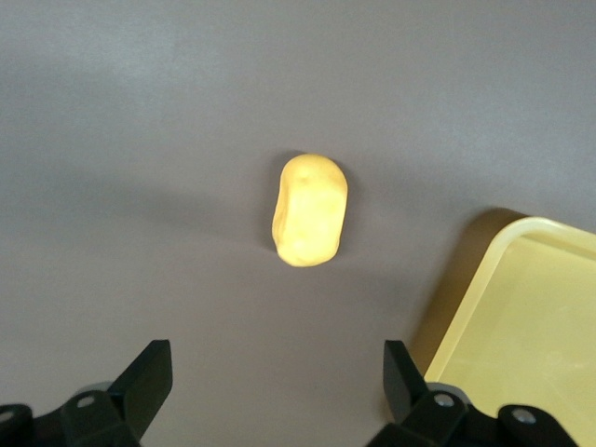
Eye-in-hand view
Estimate the camera's range to the tray at (484, 279). Tell me briefly.
Answer:
Roughly 327 millimeters from the viewpoint.
Edge to edge, how wide is the potato at (310, 209)? Tell me briefly.
Answer:
60 millimeters or so.
What is the real-world size of the potato at (310, 209) at its longest? Answer in a sentence.
Answer:
My estimate is 95 millimeters.
How far apart are the tray at (484, 279) and the potato at (310, 209) in real space, point to point? Tell me briefly.
Answer:
Just about 174 millimeters.
